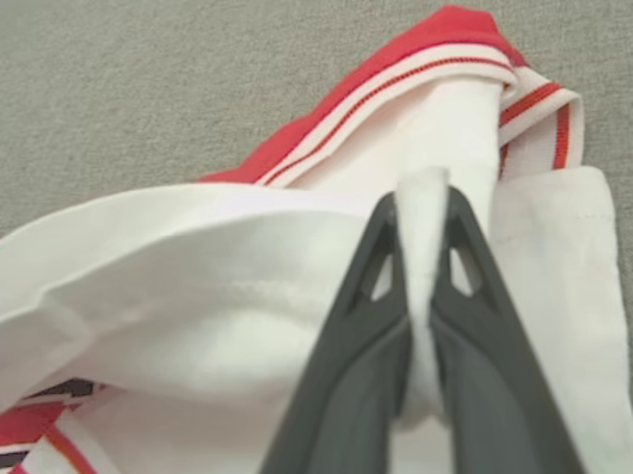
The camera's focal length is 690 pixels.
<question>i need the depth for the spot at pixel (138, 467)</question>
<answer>0.177 m from the camera.</answer>
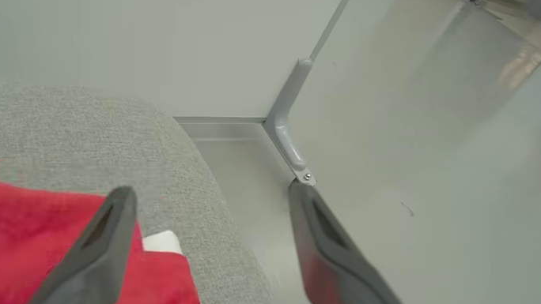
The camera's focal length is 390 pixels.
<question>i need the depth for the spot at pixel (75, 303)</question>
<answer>0.066 m from the camera.</answer>
